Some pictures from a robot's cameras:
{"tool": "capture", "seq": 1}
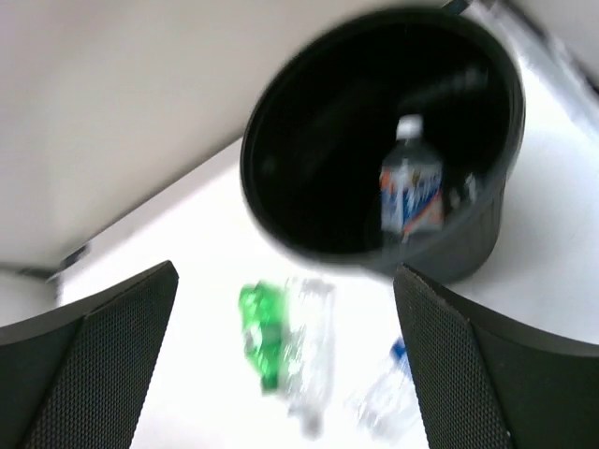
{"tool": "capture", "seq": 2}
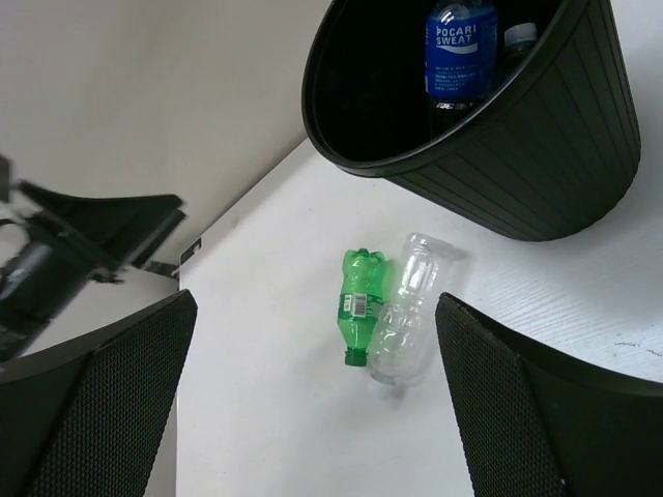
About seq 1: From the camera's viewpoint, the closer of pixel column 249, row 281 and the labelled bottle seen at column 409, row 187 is the labelled bottle seen at column 409, row 187.
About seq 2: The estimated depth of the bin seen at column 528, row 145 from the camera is 27.1 centimetres.
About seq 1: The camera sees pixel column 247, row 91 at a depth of 67.7 centimetres.
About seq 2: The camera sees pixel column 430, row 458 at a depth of 47.4 centimetres.
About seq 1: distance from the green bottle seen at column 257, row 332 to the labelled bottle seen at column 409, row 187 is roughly 29.8 centimetres
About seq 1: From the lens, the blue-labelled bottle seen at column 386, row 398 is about 47.7 centimetres away.
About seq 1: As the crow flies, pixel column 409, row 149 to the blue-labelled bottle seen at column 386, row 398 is 31.9 centimetres.
